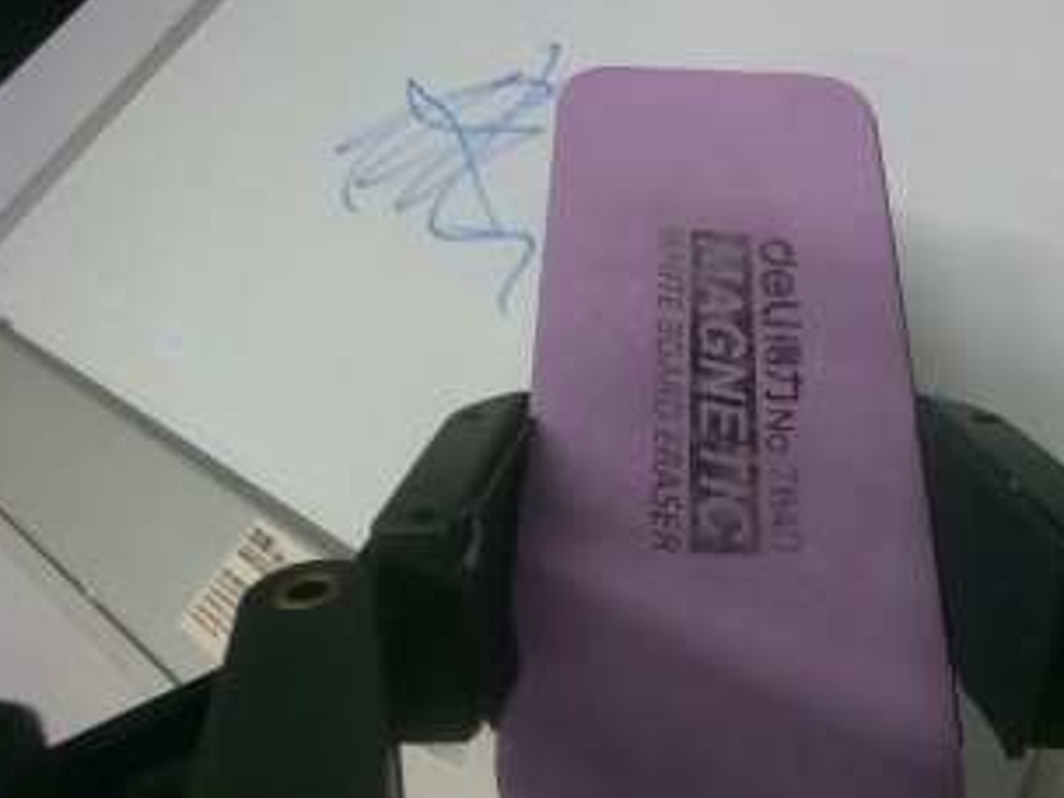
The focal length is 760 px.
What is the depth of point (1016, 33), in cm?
18.9
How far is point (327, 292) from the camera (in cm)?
23.6
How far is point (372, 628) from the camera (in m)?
0.061
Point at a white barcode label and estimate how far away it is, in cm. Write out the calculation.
Pixel: (264, 551)
Opposite edges: (194, 635), (287, 535)
Apparent size = √((287 - 194)² + (635 - 535)²) = 137 px
Actual size ≈ 3.2 cm
Depth = focal length · actual size / apparent size = 760 · 3.2 / 137 = 17.8 cm
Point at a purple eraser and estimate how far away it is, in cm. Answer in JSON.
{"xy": [733, 694], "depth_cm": 7.8}
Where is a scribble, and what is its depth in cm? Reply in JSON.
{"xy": [425, 152], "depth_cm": 25.1}
